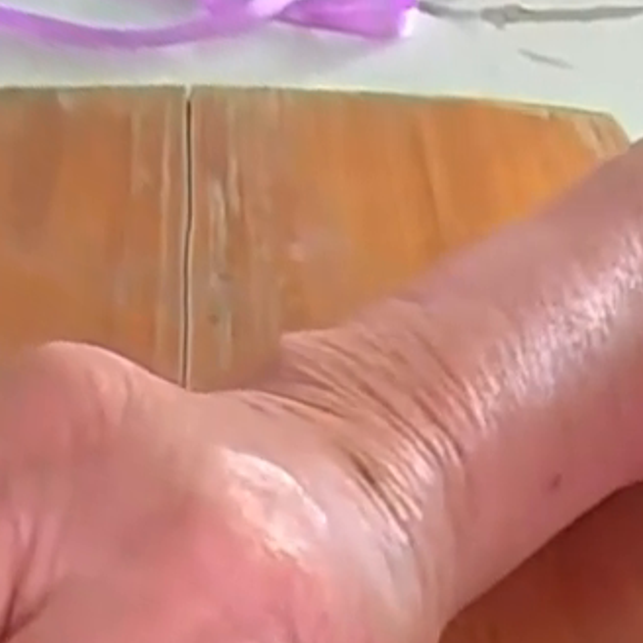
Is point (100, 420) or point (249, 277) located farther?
point (249, 277)

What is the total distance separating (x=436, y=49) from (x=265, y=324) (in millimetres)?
251

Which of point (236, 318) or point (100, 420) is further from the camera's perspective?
point (236, 318)

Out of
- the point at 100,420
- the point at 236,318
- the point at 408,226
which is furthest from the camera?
the point at 408,226

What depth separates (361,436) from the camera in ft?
0.581

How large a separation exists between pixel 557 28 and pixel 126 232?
0.280 meters

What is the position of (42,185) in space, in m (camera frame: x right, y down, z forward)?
(-0.079, -0.038, 0.340)

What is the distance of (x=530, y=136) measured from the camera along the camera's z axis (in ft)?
1.228

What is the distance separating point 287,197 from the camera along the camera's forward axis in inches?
13.35

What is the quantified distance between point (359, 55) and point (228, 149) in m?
0.171

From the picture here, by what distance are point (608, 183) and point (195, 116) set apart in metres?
0.148

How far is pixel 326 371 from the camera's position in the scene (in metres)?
0.191

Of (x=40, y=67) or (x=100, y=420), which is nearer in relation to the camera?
(x=100, y=420)

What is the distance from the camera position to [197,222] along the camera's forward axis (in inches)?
12.80

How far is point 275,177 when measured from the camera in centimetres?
34.4

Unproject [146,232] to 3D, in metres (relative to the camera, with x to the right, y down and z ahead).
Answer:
(-0.047, -0.024, 0.323)

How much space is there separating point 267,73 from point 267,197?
0.184 meters

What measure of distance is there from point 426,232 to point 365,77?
0.194 metres

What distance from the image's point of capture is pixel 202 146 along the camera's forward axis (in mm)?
353

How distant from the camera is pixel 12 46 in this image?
0.499 m

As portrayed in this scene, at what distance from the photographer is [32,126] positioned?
14.26 inches

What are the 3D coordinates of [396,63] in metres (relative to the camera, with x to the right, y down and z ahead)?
(0.032, -0.108, 0.509)

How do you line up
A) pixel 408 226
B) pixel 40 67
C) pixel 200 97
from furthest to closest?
pixel 40 67 → pixel 200 97 → pixel 408 226
